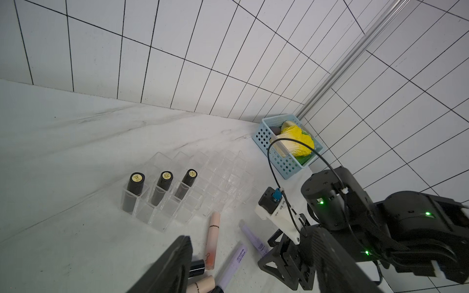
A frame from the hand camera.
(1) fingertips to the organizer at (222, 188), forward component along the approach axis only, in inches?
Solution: 9.9 in
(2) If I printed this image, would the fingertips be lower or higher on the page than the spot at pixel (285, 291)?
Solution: Higher
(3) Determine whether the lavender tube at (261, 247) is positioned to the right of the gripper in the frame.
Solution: Yes
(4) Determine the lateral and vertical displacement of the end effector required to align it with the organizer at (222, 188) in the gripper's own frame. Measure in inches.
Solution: Left 1.9 in; down 6.9 in
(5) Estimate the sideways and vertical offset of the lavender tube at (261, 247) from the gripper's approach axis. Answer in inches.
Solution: Right 1.6 in; down 10.0 in
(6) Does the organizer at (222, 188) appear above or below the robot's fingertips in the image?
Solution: Above
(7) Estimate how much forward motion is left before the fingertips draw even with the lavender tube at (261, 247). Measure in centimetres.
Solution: 16.4 cm
